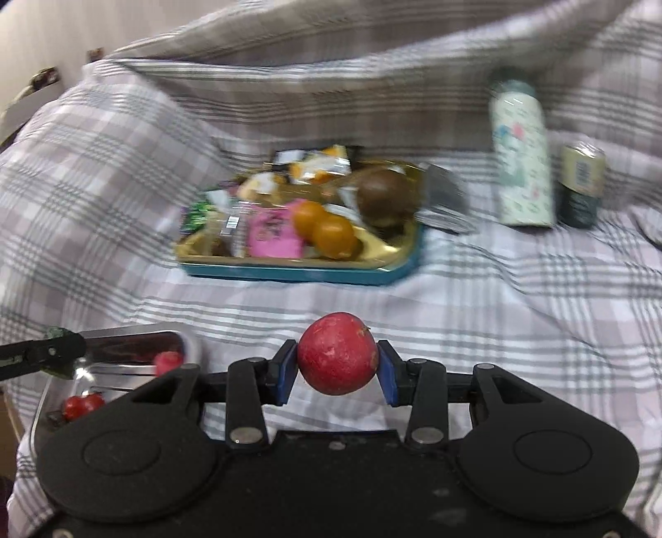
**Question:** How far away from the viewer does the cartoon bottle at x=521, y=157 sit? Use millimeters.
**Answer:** approx. 265 mm

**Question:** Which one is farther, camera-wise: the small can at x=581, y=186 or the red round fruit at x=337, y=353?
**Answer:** the small can

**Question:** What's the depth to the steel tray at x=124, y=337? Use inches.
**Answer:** approx. 10 in

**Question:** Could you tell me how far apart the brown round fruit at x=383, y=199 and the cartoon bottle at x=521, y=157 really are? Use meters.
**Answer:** approx. 0.16 m

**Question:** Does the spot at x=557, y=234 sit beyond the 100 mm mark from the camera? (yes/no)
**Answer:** yes

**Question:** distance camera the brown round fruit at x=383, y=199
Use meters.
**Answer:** approx. 0.29 m

